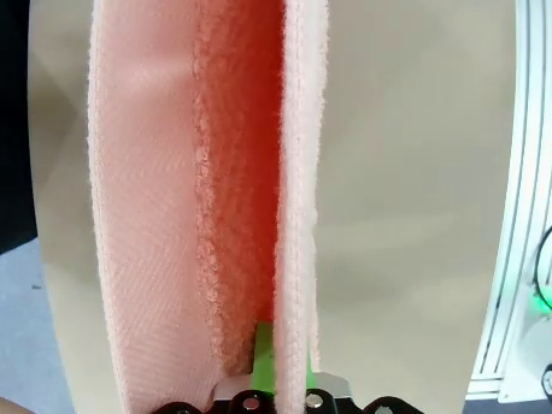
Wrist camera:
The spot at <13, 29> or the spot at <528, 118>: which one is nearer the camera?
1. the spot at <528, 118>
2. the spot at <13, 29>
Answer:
2
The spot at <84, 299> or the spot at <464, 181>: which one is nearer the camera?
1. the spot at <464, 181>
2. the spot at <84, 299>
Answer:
1
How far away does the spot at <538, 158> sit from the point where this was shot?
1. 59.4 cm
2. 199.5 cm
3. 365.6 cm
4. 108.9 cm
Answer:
1
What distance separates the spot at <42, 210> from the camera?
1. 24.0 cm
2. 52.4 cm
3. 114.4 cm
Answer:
2
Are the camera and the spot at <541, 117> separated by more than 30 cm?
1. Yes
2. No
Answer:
1
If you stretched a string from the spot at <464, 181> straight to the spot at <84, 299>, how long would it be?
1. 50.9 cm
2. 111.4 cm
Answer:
1
